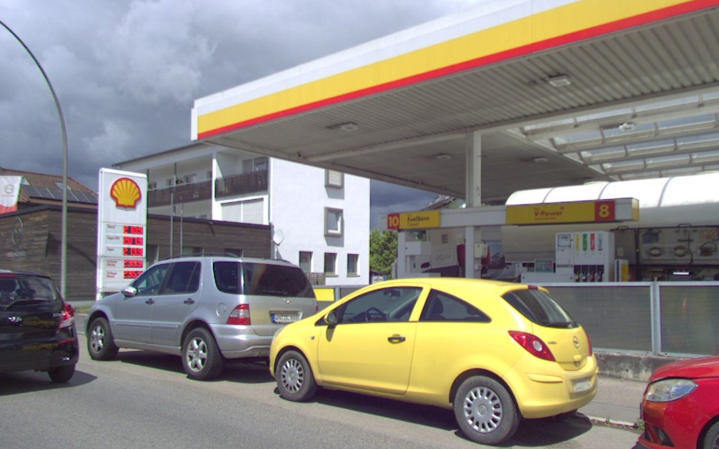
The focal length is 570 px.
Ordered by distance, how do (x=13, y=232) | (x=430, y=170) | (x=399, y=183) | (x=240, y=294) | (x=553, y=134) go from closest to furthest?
(x=240, y=294) → (x=553, y=134) → (x=430, y=170) → (x=399, y=183) → (x=13, y=232)

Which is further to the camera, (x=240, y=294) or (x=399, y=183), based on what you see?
(x=399, y=183)

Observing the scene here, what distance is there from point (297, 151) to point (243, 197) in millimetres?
15484

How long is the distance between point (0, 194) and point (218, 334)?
33.6m

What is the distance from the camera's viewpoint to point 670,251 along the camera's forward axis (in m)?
12.7

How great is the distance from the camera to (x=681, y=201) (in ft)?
42.2

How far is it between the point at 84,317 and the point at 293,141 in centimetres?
1020

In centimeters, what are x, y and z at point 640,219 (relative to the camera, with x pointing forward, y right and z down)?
(1253, 616, -9)

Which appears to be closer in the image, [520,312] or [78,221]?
[520,312]

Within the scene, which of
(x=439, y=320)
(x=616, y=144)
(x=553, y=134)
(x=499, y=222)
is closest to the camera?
(x=439, y=320)

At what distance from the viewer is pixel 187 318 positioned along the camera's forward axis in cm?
809

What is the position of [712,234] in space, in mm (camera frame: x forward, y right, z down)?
(12194, 7547, 222)

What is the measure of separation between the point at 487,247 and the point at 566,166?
23.0 feet

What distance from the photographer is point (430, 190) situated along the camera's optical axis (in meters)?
24.2

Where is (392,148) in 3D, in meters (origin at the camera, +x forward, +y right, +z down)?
(16.49, 0.94, -2.11)

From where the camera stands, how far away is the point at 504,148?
1701 cm

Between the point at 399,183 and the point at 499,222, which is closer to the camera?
the point at 499,222

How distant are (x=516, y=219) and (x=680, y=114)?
4643 millimetres

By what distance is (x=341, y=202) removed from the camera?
3479 cm

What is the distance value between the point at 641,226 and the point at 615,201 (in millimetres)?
1675

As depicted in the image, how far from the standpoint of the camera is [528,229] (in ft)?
49.3

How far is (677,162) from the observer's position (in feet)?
65.5

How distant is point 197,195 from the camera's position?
115 feet
